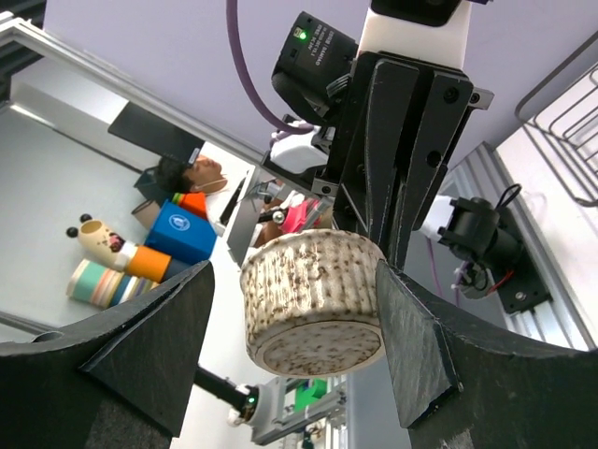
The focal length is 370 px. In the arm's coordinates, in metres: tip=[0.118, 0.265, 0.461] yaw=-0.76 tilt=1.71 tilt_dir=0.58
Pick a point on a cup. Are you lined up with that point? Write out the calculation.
Cup: pixel (313, 299)
Spot straight below the gripper: (292, 268)
Error right in the picture ≈ 0.001 m
Error up in the picture ≈ -0.014 m
Picture right, in the arm's axes = (cos(yaw), sin(yaw)) = (cos(-0.76), sin(-0.76)) = (0.725, -0.689)
Picture up, in the arm's axes = (-sin(yaw), cos(yaw)) = (0.689, 0.725)
Move = error right × picture right + error up × picture up = 0.001 × (0.725, -0.689) + (-0.014) × (0.689, 0.725) = (-0.009, -0.011) m
Goal = tip + move = (0.118, 0.265) + (-0.009, -0.011) = (0.109, 0.254) m
Length of the move = √((-0.009)² + (-0.011)²) = 0.014 m
Lined up (within 0.02 m)? 0.014 < 0.02, so yes
